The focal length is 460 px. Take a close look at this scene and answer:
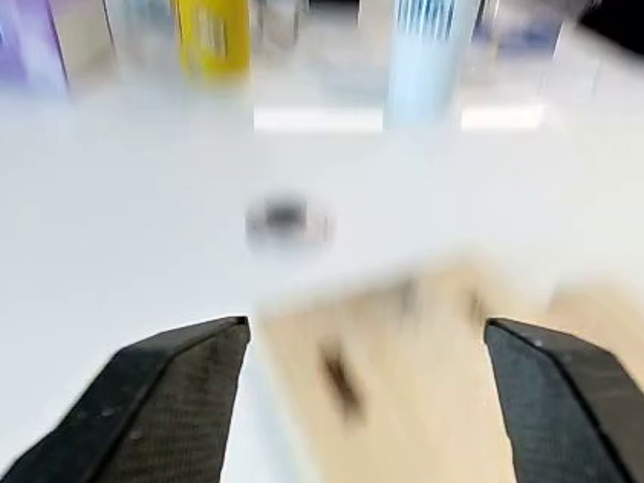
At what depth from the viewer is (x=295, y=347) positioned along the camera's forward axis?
0.22m

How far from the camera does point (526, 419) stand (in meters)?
0.07

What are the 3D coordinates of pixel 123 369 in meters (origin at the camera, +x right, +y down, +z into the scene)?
(-0.029, 0.019, 0.068)

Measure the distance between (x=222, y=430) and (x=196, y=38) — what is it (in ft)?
1.49

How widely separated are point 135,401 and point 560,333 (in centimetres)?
6.7

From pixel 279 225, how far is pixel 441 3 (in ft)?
0.82

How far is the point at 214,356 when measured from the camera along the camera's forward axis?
8.3 cm

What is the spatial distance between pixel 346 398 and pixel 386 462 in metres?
0.04

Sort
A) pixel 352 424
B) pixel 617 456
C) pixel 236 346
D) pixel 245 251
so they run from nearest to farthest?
pixel 617 456 → pixel 236 346 → pixel 352 424 → pixel 245 251

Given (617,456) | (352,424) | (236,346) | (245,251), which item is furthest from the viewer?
(245,251)

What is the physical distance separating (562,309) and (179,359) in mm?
265

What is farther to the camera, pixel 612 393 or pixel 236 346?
pixel 236 346

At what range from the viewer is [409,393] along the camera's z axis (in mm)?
204

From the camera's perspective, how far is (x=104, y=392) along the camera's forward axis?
0.06m

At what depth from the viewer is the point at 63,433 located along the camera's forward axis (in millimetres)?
58

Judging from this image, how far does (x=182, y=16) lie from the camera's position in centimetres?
46.2

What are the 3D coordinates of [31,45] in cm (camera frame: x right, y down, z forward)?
(-25.2, -16.9, 45.2)

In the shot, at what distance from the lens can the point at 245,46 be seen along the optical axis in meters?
0.49

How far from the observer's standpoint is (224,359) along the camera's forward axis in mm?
87

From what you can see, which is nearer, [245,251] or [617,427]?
[617,427]

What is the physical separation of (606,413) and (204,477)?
63 millimetres

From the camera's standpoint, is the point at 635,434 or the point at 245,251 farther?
the point at 245,251

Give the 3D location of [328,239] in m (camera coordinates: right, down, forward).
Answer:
(0.005, -0.001, 0.350)
